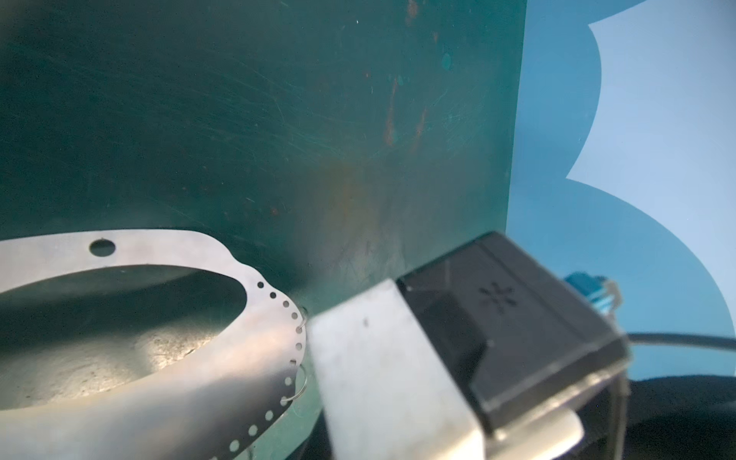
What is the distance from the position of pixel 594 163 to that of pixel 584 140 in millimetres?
40

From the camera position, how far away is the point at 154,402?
145mm

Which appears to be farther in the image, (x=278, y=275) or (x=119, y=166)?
(x=278, y=275)

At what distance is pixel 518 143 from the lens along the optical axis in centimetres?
46.6

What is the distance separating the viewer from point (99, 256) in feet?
0.413

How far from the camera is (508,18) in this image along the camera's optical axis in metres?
0.363

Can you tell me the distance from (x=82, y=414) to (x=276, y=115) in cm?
18.8

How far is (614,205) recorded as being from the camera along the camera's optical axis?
0.430 m

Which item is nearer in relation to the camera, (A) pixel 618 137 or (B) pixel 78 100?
(B) pixel 78 100

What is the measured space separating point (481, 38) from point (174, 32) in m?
0.348

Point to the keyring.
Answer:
[274, 358]

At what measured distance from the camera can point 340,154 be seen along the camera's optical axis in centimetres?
21.2

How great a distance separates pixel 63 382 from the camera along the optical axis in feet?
0.410

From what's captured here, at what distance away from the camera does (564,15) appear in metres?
0.392

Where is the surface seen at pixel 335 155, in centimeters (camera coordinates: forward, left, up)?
(20.8, 2.1, 7.5)

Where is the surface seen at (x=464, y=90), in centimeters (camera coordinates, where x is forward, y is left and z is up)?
(31.9, -12.7, 19.1)

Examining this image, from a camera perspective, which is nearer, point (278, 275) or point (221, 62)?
point (221, 62)

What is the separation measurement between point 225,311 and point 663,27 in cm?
60.4
